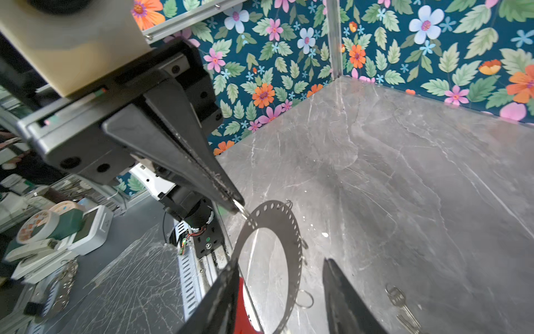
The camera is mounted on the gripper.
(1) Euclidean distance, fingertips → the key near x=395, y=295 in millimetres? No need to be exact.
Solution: 323
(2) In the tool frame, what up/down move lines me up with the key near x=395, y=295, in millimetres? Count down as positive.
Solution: 234
